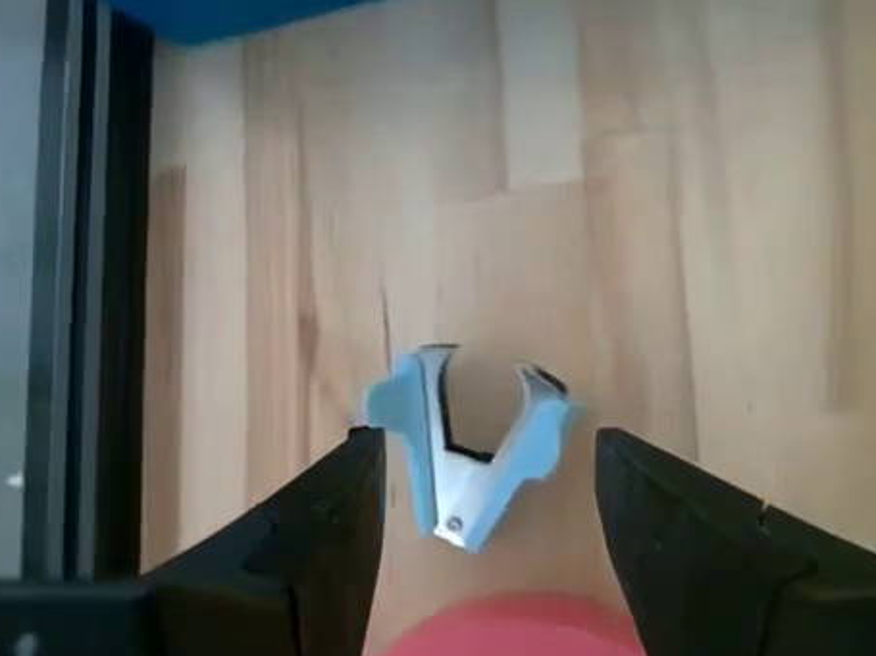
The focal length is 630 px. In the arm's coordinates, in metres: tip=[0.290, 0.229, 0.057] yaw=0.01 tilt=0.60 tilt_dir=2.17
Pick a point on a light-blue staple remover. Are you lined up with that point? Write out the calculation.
Light-blue staple remover: pixel (464, 489)
Where the gripper would land if lowered straight down: (547, 455)
Error right in the picture: about -0.023 m
Error up in the picture: about -0.010 m
Picture right, in the arm's axes = (cos(yaw), sin(yaw)) = (cos(0.01), sin(0.01)) = (1.000, 0.010)
Picture up, in the arm's axes = (-sin(yaw), cos(yaw)) = (-0.010, 1.000)
Move = error right * picture right + error up * picture up = -0.023 * (1.000, 0.010) + (-0.010) * (-0.010, 1.000) = (-0.023, -0.010) m
New position = tip + move = (0.290, 0.229) + (-0.023, -0.010) = (0.267, 0.219) m
Distance to move = sqrt((-0.023)^2 + (-0.010)^2) = 0.025 m
Lined up (within 0.02 m)? 0.025 >= 0.02, so no
